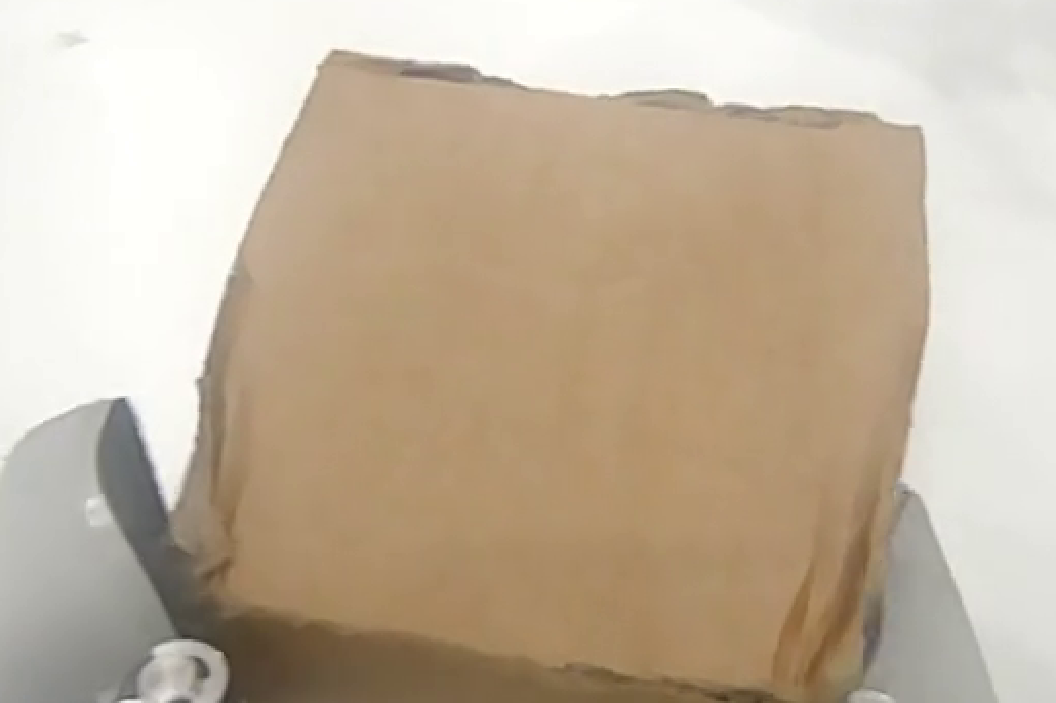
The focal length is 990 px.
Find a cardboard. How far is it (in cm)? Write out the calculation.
Pixel: (536, 513)
Endpoints: (205, 378), (892, 509)
Apparent span = √((892 − 205)² + (509 − 378)²) = 699 px
Real span ≈ 7.3 cm
Distance = focal length × real span ÷ apparent span = 990 × 7.3 ÷ 699 = 10.3 cm
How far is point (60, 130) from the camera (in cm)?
25.0
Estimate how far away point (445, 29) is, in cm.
27.0
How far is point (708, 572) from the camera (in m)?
0.10
